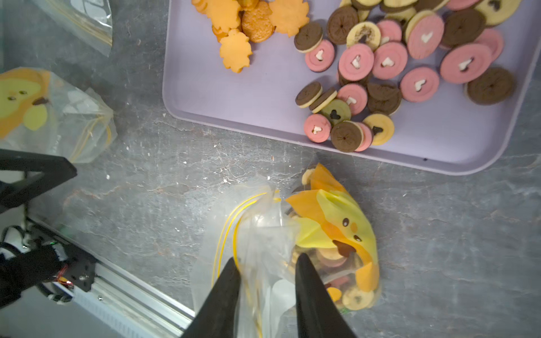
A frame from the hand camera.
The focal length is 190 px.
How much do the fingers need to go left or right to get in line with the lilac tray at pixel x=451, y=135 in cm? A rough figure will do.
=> right by 18 centimetres
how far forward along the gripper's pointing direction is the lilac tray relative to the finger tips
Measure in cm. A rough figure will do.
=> 12 centimetres
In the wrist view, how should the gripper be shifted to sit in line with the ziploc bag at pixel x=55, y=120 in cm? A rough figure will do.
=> left by 30 centimetres, up by 2 centimetres
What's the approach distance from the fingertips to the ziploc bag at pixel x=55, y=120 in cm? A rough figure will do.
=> 20 centimetres
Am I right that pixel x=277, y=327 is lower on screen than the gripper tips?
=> yes
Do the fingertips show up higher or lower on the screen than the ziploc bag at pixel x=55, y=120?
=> lower
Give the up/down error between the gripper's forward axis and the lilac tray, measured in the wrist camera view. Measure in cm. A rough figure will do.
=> up by 3 centimetres
